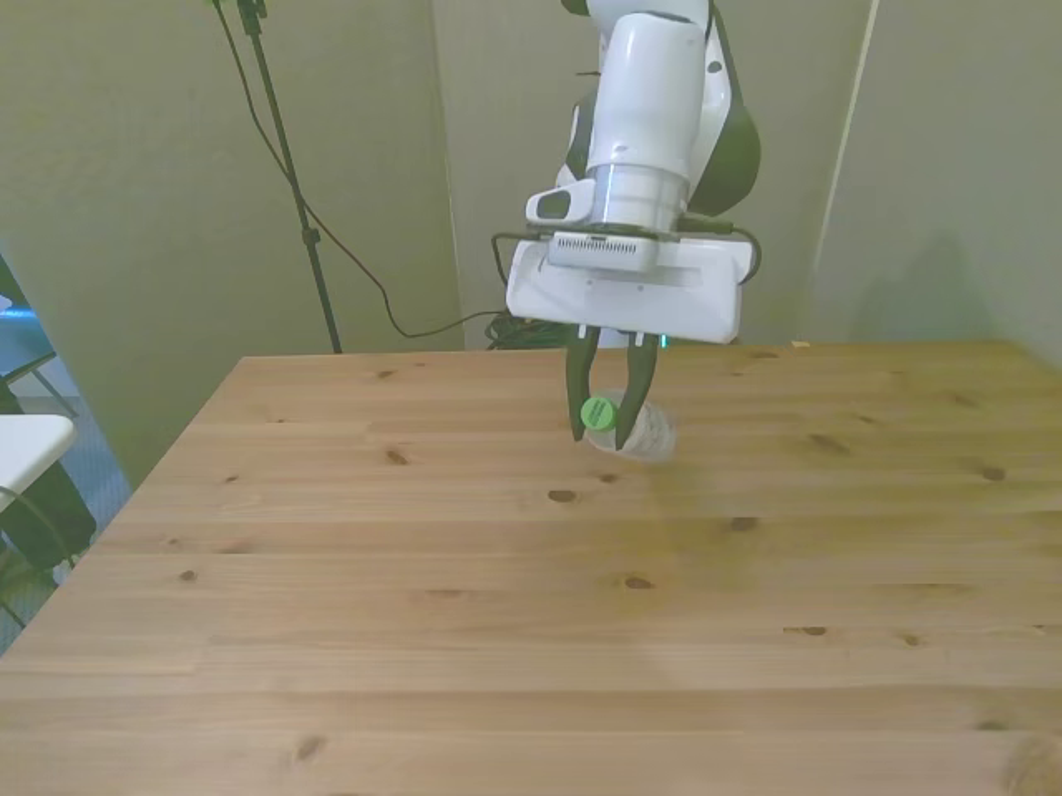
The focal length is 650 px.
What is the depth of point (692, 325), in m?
0.511
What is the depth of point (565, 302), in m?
0.557
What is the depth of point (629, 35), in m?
0.511
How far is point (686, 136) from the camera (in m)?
0.516
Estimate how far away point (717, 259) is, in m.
0.503
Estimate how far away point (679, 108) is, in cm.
50.4
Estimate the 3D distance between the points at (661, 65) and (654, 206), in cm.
10.5
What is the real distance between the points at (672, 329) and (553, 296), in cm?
10.8
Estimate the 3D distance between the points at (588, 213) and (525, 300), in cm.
9.5
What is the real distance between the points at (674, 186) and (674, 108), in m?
0.058
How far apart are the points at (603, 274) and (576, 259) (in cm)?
2.9
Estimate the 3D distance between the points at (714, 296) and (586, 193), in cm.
13.2
